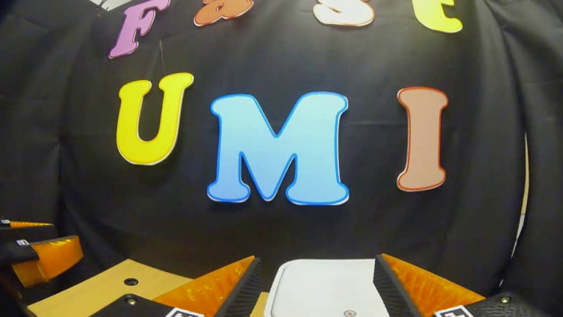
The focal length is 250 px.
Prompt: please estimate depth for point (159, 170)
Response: Maybe 60.6 centimetres.

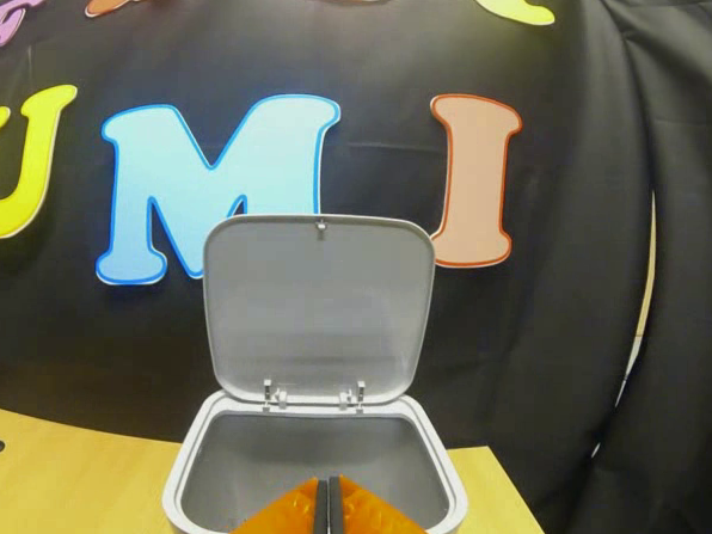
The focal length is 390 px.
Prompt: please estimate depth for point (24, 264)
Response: Maybe 45.3 centimetres.

